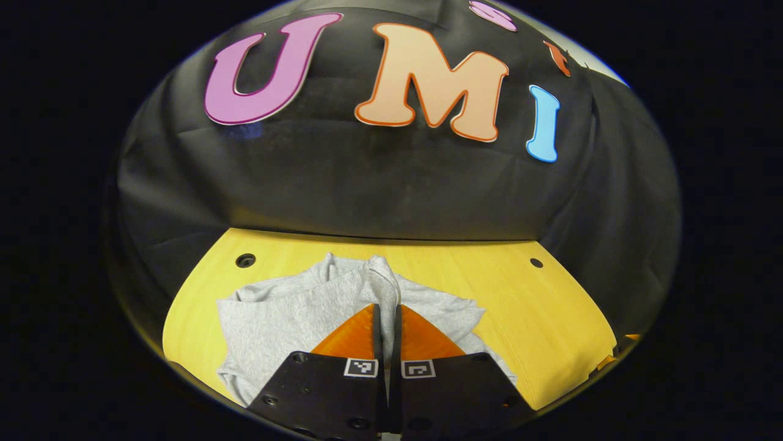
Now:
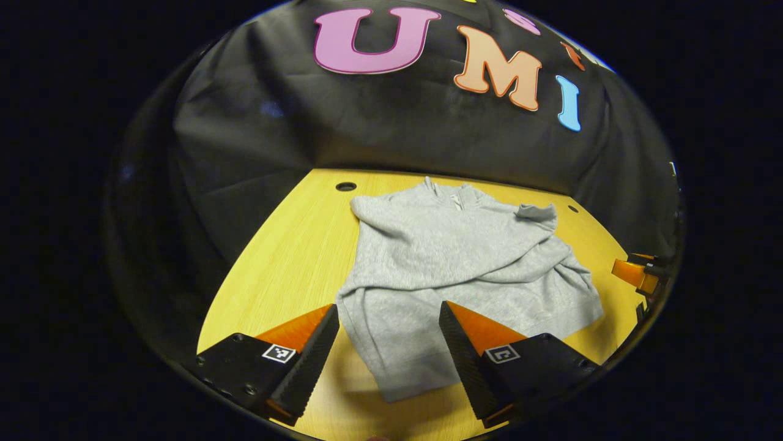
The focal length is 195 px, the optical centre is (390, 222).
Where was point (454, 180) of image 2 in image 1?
[373, 247]
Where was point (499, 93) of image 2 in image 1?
[433, 122]
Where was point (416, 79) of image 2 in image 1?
[307, 119]
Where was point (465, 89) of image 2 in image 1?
[374, 125]
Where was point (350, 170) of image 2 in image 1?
[262, 233]
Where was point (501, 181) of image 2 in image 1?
[440, 240]
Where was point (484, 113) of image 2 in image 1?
[412, 155]
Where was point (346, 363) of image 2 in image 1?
out of view
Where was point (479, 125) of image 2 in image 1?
[402, 172]
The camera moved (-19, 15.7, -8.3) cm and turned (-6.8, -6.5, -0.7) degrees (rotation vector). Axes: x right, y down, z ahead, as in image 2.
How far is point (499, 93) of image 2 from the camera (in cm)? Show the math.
In image 1: (433, 122)
Lens distortion: too large to triangulate
Depth ≈ 38.5 cm
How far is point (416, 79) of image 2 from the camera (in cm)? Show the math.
In image 1: (307, 119)
Lens distortion: too large to triangulate
Depth ≈ 37.7 cm
